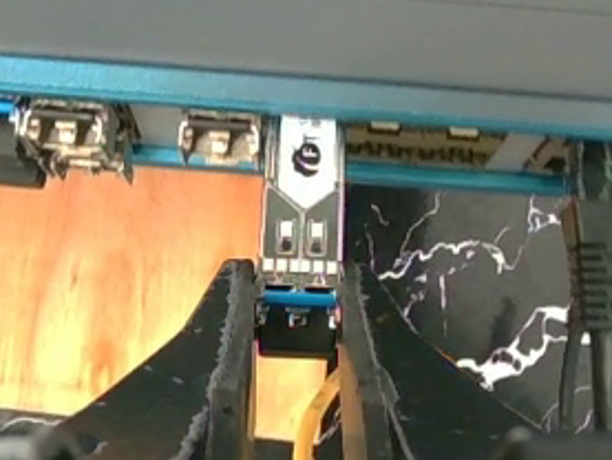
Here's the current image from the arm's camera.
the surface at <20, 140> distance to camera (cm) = 14.7
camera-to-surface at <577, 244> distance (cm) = 14.8
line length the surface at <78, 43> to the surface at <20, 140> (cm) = 2.1
